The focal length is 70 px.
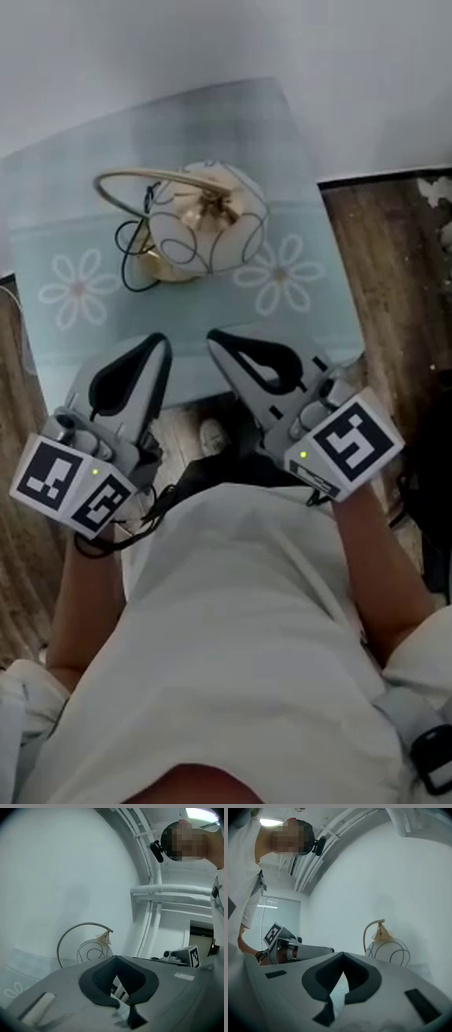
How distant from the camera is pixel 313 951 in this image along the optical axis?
0.13m

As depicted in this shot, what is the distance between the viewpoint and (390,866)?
429 millimetres

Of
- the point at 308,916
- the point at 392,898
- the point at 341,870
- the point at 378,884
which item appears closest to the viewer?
the point at 392,898

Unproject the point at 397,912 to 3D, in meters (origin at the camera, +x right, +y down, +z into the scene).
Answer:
(0.456, -0.060, 0.418)

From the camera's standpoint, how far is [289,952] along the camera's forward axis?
12.8 cm

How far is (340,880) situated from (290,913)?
75.55 inches

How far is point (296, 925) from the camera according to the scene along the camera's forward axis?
1955 millimetres

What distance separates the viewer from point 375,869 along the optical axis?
55.7cm

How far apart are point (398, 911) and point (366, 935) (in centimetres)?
36.6

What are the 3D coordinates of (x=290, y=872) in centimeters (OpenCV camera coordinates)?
(-152.6, -142.2, 150.7)

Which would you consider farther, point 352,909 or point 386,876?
point 352,909

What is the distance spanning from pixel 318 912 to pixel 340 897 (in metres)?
0.81

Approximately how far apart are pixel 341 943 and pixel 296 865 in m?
2.33

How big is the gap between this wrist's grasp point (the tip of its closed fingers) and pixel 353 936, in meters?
0.66

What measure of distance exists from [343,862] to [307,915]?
1.97 meters

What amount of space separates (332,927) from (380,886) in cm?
87.0

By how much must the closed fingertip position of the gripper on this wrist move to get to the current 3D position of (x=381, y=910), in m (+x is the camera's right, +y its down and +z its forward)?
(0.372, -0.139, 0.414)

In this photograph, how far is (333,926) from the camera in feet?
3.38

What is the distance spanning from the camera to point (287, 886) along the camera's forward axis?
193.3 centimetres

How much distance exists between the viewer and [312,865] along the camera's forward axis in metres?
1.34

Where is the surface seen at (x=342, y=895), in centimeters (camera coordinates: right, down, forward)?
(3.3, -35.7, 93.4)

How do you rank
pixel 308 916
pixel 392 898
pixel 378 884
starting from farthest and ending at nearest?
pixel 308 916 > pixel 378 884 > pixel 392 898

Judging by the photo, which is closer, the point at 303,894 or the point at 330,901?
the point at 330,901

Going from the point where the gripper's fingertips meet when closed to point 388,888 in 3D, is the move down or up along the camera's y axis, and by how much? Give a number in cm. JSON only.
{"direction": "up", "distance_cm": 33.7}

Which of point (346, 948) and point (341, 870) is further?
point (341, 870)

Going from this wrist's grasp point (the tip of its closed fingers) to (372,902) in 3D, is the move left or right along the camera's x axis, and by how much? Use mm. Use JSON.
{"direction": "right", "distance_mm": 319}

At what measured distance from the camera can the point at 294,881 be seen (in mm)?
2115
